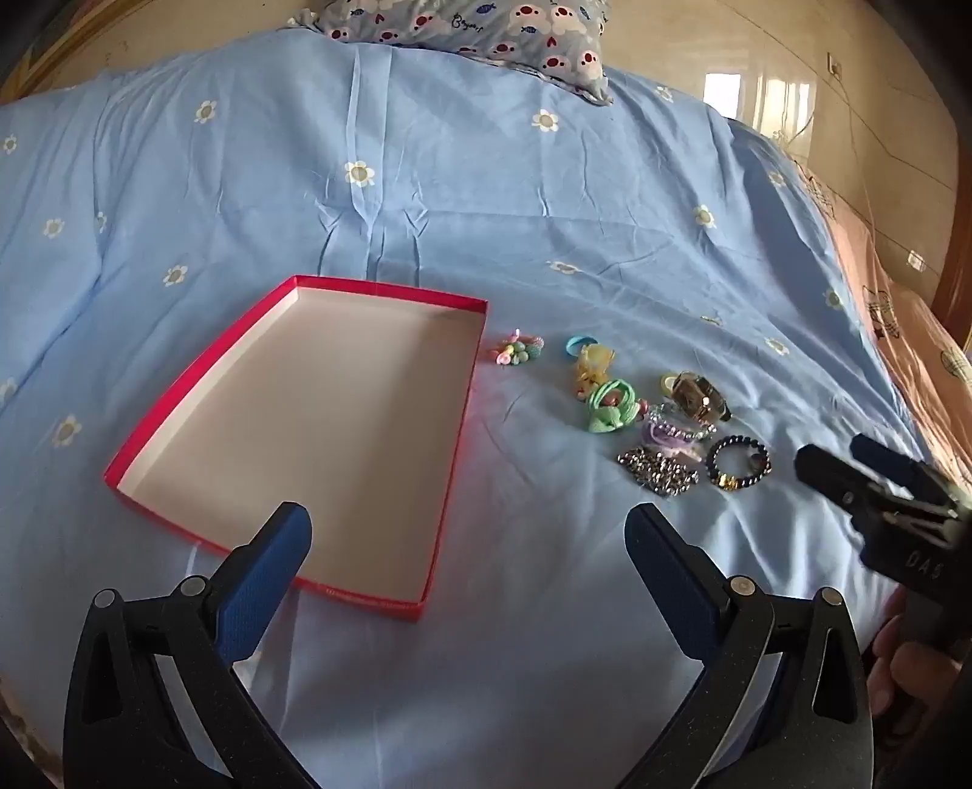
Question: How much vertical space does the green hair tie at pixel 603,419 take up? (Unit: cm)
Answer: 1.7 centimetres

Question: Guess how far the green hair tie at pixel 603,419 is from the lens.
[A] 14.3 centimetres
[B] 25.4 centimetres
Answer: B

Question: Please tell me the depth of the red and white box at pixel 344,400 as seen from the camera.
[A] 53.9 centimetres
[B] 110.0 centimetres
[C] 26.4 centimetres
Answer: C

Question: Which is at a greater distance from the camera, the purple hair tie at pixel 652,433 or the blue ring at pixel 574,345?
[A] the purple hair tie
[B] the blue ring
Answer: B

